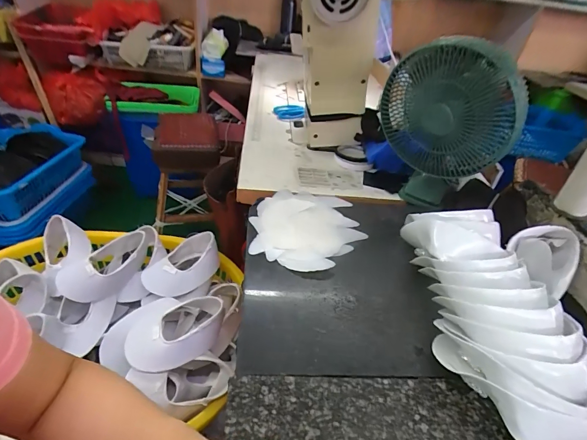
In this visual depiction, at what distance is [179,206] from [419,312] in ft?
4.374

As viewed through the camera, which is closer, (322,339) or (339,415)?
(339,415)

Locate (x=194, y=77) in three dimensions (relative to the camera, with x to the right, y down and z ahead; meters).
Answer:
(-0.523, -0.754, 1.807)

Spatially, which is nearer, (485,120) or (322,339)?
(322,339)

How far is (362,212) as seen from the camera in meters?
0.673

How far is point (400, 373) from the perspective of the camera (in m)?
0.405

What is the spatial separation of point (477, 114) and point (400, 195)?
0.267m

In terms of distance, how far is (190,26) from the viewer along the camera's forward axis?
1891 millimetres

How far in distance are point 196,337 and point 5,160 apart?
4.626 ft

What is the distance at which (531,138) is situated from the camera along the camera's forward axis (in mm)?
1421

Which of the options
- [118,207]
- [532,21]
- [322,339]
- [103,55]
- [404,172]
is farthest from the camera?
[118,207]

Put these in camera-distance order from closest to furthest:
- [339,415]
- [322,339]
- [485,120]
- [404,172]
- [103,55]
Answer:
[339,415], [322,339], [485,120], [404,172], [103,55]

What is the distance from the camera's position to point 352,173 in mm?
823

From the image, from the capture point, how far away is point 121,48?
168.3 cm

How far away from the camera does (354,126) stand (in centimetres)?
82.9

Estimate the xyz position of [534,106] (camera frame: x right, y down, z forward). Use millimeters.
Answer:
(1083, -508, 1534)

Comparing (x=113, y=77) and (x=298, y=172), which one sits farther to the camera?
(x=113, y=77)

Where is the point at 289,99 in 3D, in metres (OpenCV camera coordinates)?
(-0.013, -0.440, 1.251)

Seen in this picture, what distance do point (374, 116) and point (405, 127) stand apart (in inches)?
5.67

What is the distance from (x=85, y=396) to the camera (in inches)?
12.01

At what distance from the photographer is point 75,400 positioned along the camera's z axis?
302 millimetres

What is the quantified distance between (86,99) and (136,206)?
1.950 ft

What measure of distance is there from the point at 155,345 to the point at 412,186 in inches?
23.58
